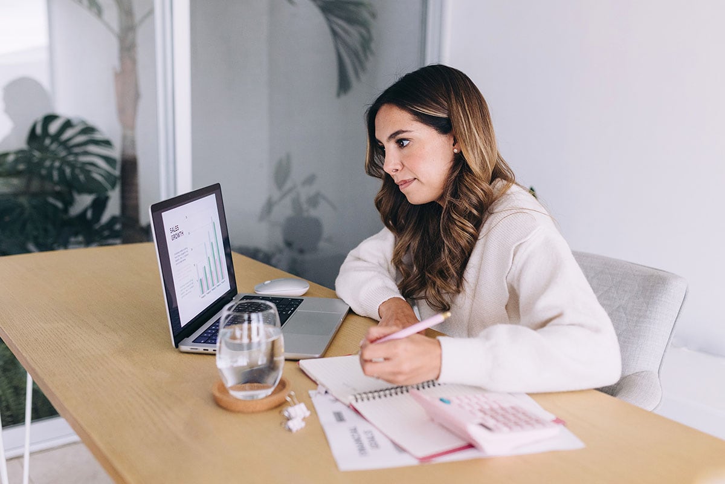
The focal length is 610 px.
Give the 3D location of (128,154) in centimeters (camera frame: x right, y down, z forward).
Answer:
(-89, -33, 233)

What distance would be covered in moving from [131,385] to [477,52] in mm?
2495

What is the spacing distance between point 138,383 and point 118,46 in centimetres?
166

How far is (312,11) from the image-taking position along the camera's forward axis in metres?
2.72

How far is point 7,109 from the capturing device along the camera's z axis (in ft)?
6.88

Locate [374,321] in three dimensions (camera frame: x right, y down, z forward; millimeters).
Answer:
(26, 176, 1347)

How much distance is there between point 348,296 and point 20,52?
1539 mm

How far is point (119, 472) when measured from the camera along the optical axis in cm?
72

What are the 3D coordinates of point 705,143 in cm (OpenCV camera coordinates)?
(123, -35, 219)

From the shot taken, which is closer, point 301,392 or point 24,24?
point 301,392

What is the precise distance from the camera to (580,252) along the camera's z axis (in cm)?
155

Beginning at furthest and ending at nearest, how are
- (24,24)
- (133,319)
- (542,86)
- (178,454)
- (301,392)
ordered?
(542,86) > (24,24) > (133,319) > (301,392) > (178,454)

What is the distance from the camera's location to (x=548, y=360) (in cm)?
94

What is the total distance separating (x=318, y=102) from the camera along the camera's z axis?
9.29 feet

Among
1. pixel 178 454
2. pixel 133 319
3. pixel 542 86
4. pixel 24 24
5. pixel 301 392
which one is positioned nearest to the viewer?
pixel 178 454

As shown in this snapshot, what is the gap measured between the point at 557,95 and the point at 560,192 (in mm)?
423

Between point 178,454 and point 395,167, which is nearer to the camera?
point 178,454

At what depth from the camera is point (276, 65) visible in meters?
2.63

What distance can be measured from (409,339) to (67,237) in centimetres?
182

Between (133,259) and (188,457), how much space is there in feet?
3.93

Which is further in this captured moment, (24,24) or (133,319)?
(24,24)

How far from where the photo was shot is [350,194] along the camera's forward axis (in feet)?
9.96

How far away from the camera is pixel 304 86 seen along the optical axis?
2.77m
